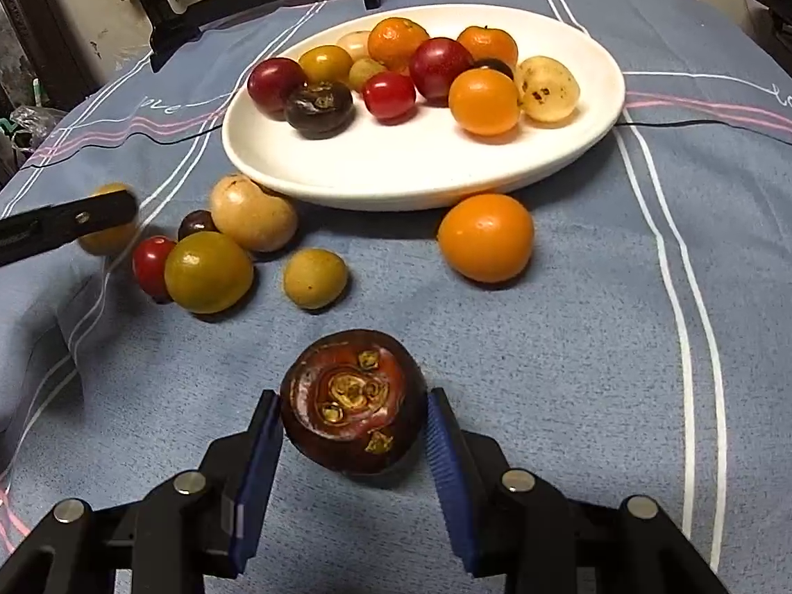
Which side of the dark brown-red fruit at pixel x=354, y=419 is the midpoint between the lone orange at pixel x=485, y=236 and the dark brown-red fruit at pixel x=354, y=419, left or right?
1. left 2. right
2
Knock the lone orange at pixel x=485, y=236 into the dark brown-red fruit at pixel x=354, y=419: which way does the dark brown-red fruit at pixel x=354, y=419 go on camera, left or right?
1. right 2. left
2
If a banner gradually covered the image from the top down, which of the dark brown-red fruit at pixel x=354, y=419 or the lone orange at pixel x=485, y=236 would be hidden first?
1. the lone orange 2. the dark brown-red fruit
1
